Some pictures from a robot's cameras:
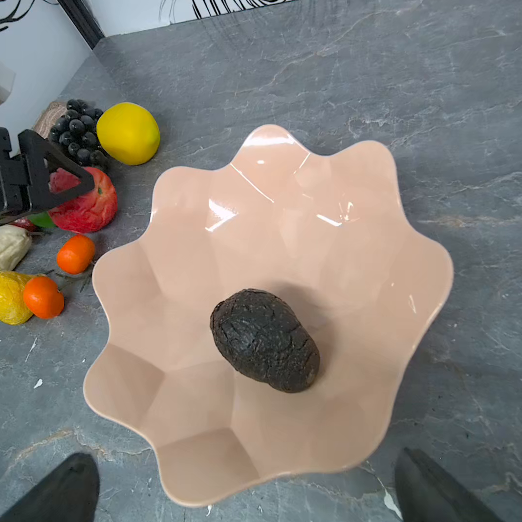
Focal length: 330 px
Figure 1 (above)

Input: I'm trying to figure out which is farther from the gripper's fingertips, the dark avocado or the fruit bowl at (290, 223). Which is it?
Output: the fruit bowl
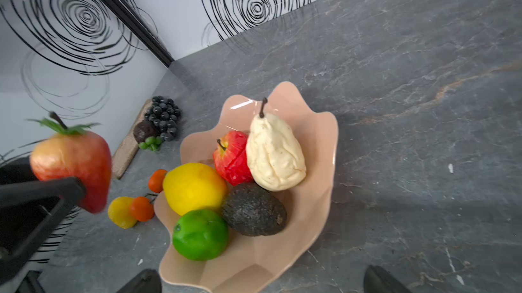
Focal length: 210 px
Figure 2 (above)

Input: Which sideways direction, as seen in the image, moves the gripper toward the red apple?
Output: left
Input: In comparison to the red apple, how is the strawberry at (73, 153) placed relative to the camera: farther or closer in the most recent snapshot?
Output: closer
